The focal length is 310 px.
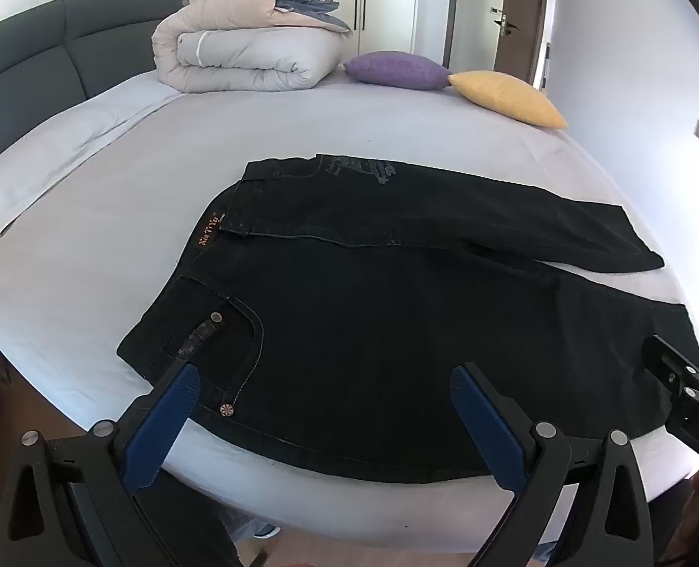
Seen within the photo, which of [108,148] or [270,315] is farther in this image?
[108,148]

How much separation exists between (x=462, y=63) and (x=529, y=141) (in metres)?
2.118

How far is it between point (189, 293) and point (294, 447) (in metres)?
0.170

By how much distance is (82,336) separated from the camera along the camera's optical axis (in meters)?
0.248

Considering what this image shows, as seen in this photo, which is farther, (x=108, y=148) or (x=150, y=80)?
(x=150, y=80)

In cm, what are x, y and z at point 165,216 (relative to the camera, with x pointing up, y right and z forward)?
(10.3, -27.5, 39.4)

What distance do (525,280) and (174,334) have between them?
0.352m

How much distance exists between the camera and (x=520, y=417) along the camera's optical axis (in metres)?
0.073

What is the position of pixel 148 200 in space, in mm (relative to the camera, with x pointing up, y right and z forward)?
(142, -335, 422)

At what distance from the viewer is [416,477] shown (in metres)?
0.178

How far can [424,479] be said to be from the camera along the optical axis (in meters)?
0.176

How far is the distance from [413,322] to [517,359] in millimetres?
102

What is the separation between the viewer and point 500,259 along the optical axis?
0.313 metres

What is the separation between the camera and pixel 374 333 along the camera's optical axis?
0.818ft

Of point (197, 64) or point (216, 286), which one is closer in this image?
point (216, 286)

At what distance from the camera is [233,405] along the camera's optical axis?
0.658 feet

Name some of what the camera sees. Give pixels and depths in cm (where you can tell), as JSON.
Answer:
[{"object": "grey padded headboard", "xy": [16, 56]}, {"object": "bed", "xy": [100, 233], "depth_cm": 36.3}, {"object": "small brown label", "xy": [209, 233], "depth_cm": 31.5}, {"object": "pants", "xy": [382, 333], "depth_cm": 25.0}, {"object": "small blue folded cloth", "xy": [309, 4]}, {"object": "folded duvet", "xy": [244, 51], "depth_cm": 74.5}]

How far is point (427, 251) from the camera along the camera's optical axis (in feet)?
1.023
